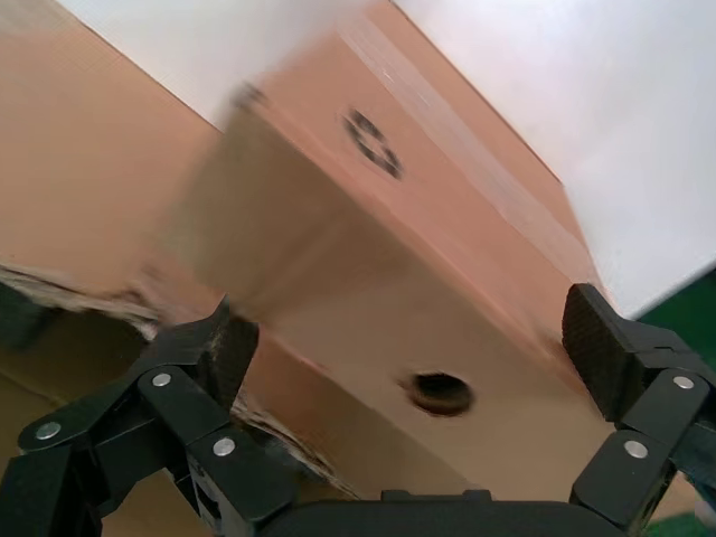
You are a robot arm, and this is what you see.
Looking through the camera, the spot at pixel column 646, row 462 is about 7.7 cm away.
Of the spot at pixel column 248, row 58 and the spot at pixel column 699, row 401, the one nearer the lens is the spot at pixel column 699, row 401.
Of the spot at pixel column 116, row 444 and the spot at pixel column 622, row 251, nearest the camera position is the spot at pixel column 116, row 444.
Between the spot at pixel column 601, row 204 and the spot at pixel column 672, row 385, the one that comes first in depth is the spot at pixel column 672, row 385.
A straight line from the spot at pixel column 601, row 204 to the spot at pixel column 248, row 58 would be 28.3 cm long.
